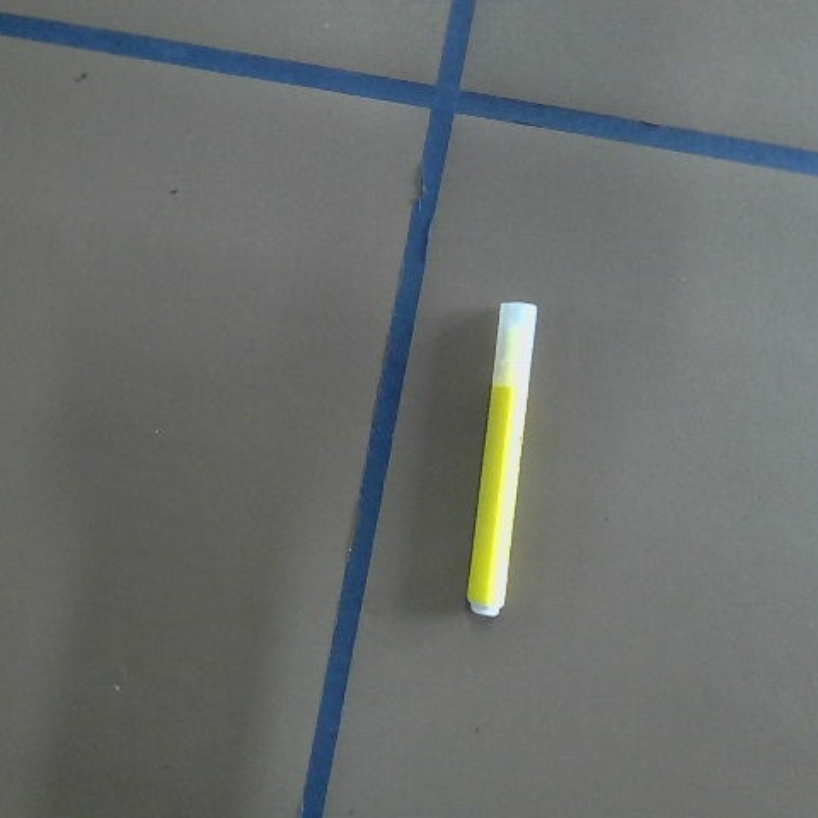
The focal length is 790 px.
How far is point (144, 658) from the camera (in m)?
0.345
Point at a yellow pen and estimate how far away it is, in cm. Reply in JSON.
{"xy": [489, 570], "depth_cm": 33.0}
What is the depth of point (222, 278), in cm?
34.5
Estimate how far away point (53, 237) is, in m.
0.347
